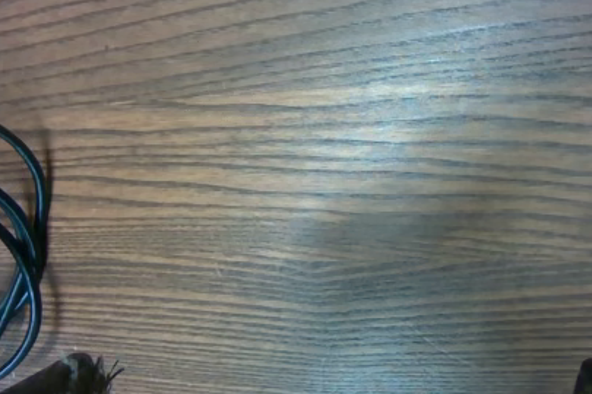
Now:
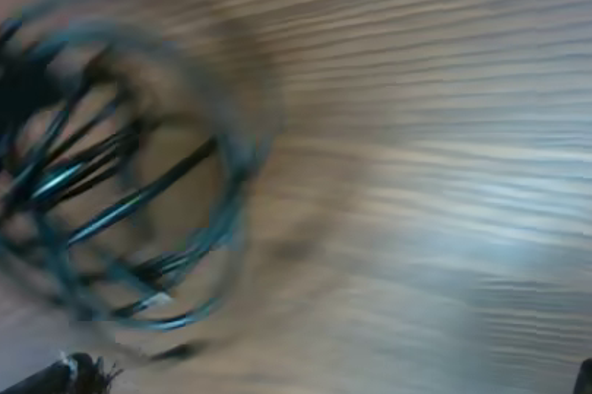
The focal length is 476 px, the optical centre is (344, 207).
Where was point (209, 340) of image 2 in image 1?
out of view
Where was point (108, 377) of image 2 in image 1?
on the gripper
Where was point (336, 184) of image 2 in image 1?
[120, 170]
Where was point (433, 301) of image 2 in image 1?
[274, 305]
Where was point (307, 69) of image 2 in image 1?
[41, 5]
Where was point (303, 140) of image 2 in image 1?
[60, 113]
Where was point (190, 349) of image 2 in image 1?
out of view
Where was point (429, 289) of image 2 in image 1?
[266, 292]
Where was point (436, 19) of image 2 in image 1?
out of view
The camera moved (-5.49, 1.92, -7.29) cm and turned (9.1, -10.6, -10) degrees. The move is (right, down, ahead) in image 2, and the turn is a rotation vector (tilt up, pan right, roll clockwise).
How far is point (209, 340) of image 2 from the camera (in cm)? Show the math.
Match in image 1: out of view, so can't triangulate
Estimated depth ~ 33.5 cm
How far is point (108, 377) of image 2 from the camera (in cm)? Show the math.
Match in image 1: it moves with the camera, so can't triangulate
Estimated depth ~ 36.8 cm
